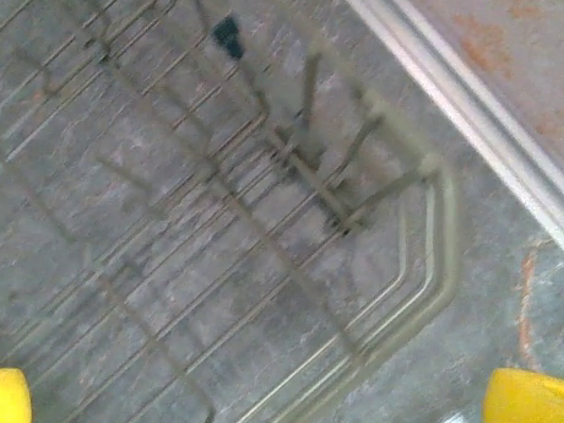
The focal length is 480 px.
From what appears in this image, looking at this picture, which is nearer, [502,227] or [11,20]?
[502,227]

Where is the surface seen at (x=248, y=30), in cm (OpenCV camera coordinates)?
(-2.3, -12.3, 32.4)

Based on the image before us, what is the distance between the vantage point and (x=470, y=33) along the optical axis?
1.137ft

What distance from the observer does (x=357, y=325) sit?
305 mm

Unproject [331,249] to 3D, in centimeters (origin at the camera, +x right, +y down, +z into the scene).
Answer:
(3.1, 2.4, 31.0)

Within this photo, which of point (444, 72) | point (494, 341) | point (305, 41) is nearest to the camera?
point (494, 341)

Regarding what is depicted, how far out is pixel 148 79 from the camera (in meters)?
0.32

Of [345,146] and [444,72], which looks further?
[444,72]

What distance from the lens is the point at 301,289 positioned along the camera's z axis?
30.8 cm

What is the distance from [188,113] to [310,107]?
0.270ft

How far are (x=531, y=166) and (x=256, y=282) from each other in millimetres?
212

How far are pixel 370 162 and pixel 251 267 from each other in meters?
0.10

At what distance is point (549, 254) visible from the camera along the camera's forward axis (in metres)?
0.30

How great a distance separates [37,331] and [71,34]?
0.21m

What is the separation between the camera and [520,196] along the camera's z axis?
1.013 feet

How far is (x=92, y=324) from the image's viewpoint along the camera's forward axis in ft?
1.02

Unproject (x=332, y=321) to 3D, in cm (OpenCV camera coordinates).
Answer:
(3.2, 7.0, 30.6)

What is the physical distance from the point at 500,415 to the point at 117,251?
27.0 cm

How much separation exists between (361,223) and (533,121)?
0.506 feet

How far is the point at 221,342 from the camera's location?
0.31 metres

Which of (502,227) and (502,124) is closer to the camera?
(502,227)

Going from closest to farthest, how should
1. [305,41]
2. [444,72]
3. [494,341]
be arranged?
[494,341], [305,41], [444,72]

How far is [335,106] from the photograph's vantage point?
1.041 feet
